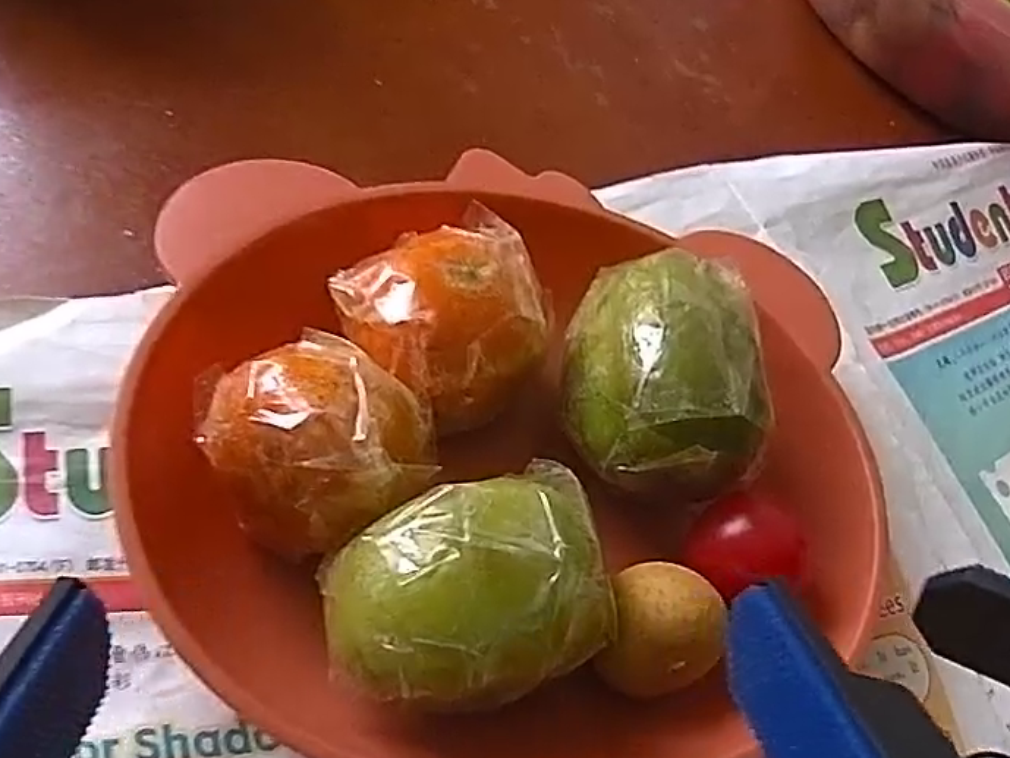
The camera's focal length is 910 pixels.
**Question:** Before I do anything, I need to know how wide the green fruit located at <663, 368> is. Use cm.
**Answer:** 4.0 cm

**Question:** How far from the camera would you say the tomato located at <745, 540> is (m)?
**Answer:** 0.164 m

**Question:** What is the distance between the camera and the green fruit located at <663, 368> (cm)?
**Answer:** 16.5 cm

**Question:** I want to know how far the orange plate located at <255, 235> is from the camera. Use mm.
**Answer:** 185 mm

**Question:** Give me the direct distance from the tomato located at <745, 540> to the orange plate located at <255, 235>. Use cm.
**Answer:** 11.6 cm

